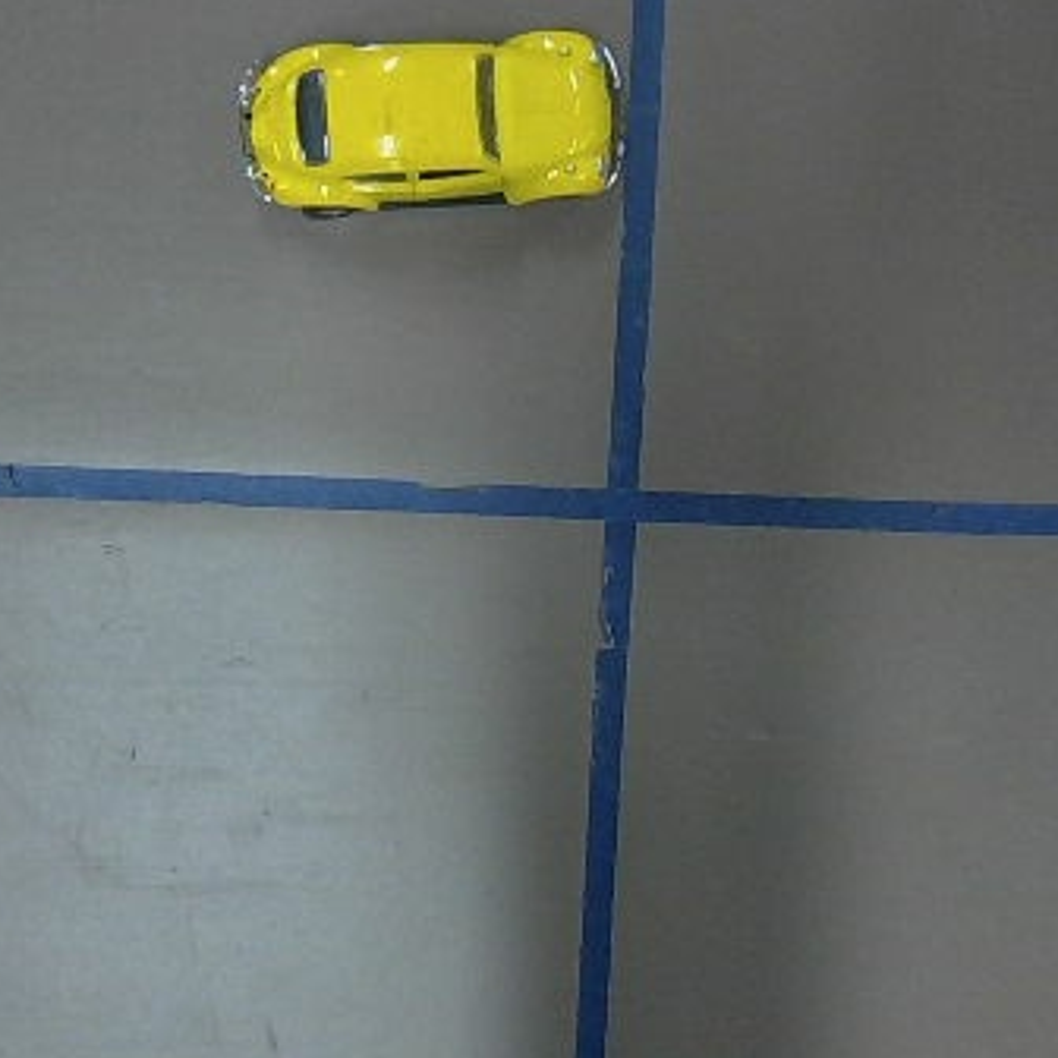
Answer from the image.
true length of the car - 111 millimetres.
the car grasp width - 44 millimetres.
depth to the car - 414 millimetres.
